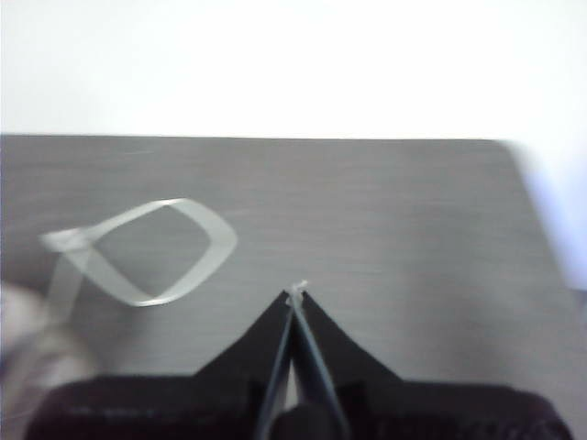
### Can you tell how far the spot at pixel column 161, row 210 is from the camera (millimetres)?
Approx. 704 millimetres

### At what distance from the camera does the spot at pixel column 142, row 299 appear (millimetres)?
Approx. 598 millimetres

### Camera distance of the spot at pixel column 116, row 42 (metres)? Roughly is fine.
Approx. 0.67 metres

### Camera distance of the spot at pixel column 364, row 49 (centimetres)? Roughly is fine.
Approx. 67 centimetres

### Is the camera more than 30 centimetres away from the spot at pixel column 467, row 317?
Yes

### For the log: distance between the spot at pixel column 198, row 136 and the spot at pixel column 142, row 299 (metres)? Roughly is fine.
Approx. 0.36 metres

